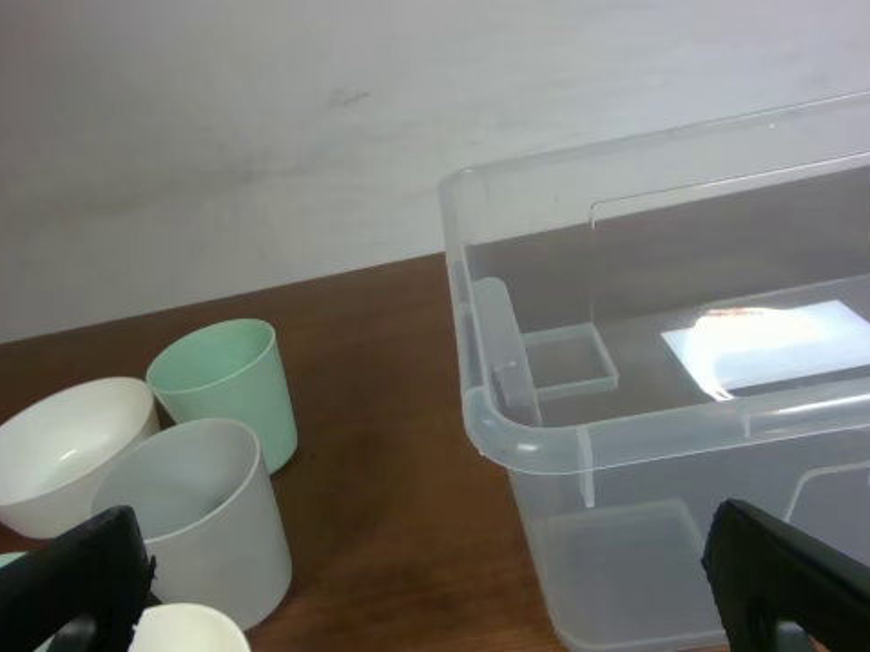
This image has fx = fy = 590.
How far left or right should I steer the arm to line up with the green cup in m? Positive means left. +0.115
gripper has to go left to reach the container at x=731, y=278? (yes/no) No.
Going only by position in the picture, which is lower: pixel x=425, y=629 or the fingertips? Pixel x=425, y=629.
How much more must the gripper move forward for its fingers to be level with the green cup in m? 0.199
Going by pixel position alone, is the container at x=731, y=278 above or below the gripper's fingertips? Above.
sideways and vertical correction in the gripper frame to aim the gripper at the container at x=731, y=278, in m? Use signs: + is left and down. [-0.213, +0.081]
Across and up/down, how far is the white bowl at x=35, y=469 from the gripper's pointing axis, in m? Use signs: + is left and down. [+0.271, +0.190]
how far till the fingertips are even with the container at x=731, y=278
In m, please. 0.322
